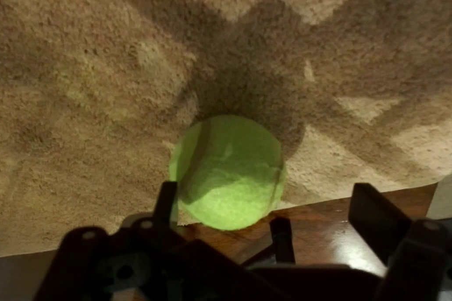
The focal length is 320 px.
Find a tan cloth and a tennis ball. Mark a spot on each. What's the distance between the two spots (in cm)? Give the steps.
Tan cloth: at (68, 84), depth ≈ 18.1 cm
Tennis ball: at (226, 165), depth ≈ 15.0 cm
Difference in the image plane ≈ 9.7 cm
Depth difference = 18.1 − 15.0 = 3.1 cm
Straight-line distance = √(difference in the image plane² + depth difference²) = √(9.7² + 3.1²) = 10.2 cm
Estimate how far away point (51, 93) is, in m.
0.18
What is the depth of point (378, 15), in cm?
14.5
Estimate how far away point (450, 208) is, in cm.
23.2
